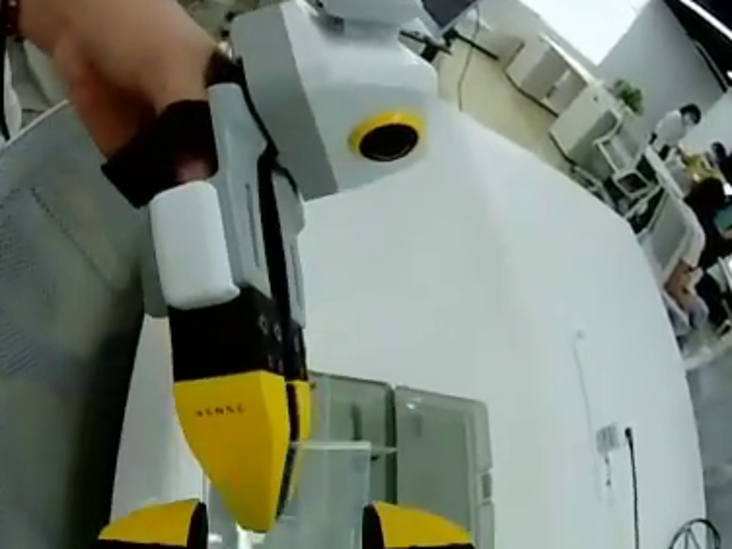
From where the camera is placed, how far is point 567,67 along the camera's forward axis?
13.211 feet

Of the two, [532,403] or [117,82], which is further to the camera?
[532,403]

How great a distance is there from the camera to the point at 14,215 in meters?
0.18

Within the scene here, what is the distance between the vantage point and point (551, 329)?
56.2cm

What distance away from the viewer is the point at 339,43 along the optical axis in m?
0.12

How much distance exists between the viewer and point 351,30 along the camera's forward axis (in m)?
0.12

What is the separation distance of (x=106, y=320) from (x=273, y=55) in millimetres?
264

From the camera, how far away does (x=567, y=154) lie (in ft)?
11.80

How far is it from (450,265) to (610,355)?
14.86 inches

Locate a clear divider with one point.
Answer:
(333,499)

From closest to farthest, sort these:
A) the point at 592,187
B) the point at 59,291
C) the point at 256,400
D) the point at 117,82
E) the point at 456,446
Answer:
1. the point at 256,400
2. the point at 117,82
3. the point at 59,291
4. the point at 456,446
5. the point at 592,187

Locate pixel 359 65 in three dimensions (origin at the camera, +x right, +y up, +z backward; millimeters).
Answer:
(1, 66, -118)

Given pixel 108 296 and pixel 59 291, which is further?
pixel 108 296

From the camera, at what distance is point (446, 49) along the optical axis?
2.575 ft

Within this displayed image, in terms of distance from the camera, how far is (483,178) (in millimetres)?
703

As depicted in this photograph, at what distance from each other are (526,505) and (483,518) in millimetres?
101

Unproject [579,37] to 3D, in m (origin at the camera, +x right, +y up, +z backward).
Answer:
(2.891, 3.070, -4.163)

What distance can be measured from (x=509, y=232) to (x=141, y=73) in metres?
0.61
